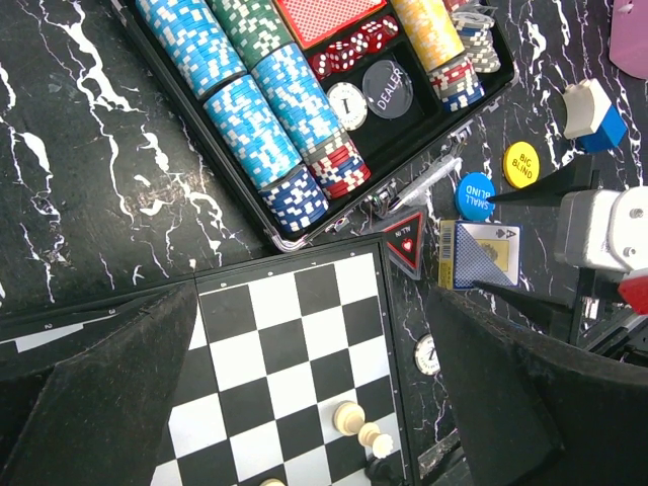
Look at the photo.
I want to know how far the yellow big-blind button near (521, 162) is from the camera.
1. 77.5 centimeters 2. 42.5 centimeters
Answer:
2
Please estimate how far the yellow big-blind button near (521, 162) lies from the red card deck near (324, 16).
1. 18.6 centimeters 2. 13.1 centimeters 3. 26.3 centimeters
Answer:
3
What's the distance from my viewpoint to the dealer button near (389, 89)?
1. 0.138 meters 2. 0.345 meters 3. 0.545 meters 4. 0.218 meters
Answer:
2
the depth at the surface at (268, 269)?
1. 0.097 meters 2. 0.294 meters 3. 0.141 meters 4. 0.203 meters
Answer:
2
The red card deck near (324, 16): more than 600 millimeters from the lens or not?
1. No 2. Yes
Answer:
1
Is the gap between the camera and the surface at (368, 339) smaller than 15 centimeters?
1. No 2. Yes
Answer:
1
